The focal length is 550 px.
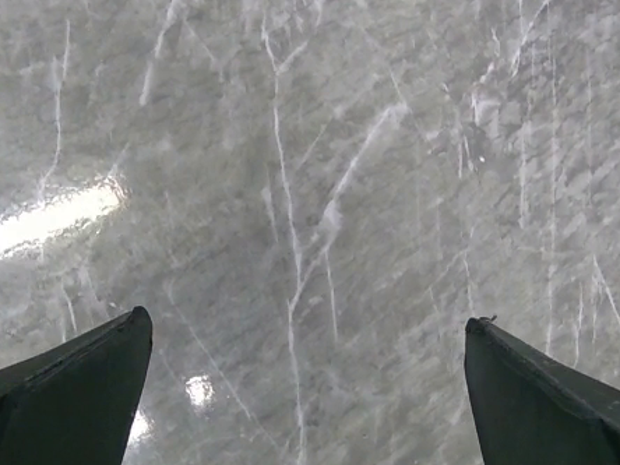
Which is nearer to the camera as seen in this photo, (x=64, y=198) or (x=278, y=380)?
(x=64, y=198)

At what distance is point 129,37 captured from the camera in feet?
1.045

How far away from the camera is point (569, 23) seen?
415 mm

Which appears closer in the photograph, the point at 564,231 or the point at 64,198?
the point at 64,198

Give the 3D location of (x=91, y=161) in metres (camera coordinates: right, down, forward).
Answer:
(-0.122, -0.040, 0.311)

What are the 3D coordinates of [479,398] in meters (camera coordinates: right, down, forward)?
(0.042, 0.041, 0.131)

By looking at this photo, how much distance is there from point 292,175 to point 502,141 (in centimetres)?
16.0

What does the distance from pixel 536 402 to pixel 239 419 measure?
10.49 inches

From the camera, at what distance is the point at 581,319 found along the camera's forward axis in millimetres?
415

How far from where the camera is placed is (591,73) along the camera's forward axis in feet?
1.382

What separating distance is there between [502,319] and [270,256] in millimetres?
180

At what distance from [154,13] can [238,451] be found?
26.6cm

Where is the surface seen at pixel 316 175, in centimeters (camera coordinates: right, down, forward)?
(0.4, -3.6, 35.1)

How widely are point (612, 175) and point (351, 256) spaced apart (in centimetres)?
23.2

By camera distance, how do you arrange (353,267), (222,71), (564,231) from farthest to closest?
1. (564,231)
2. (353,267)
3. (222,71)

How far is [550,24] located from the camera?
410mm

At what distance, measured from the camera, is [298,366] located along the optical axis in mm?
345

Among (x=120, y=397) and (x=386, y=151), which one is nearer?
(x=120, y=397)

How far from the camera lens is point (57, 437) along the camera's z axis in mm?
99

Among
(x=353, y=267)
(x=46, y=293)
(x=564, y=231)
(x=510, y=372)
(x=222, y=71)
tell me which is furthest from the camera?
(x=564, y=231)

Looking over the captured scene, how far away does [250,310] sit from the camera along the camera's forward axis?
0.337 metres

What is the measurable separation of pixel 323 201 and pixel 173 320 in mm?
118

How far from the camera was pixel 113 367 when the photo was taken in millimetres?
124
